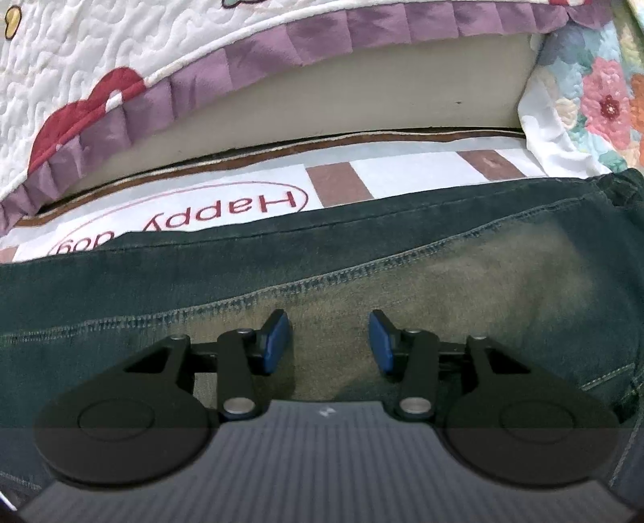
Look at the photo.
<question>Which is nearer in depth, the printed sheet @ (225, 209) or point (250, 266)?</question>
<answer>I'd say point (250, 266).</answer>
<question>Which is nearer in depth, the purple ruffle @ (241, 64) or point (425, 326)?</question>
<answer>I'd say point (425, 326).</answer>
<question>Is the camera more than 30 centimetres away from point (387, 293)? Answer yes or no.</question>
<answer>No</answer>
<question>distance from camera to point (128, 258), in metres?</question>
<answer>The depth is 0.18 metres.</answer>
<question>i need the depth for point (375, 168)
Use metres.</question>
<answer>Roughly 0.29 metres.</answer>
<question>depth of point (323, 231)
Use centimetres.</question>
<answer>About 21 centimetres from the camera.</answer>
